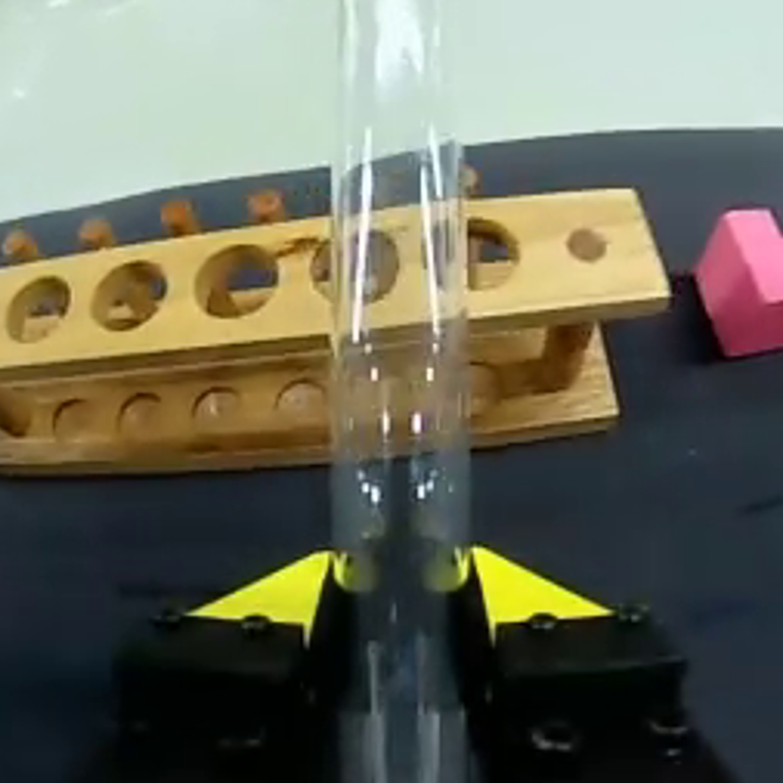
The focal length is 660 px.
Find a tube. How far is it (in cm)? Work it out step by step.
Pixel: (400, 382)
Opposite edges: (335, 463), (465, 461)
Size in the image = sqrt((465 - 335)**2 + (463 - 461)**2) = 130 px
True size ~ 2.0 cm
Distance from the camera = focal length * true size / size in the image = 660 * 2.0 / 130 = 10.2 cm
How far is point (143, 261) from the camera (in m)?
0.163
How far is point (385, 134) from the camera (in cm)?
10.1
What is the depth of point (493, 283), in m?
0.159
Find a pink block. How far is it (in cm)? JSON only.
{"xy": [778, 289], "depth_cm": 20.4}
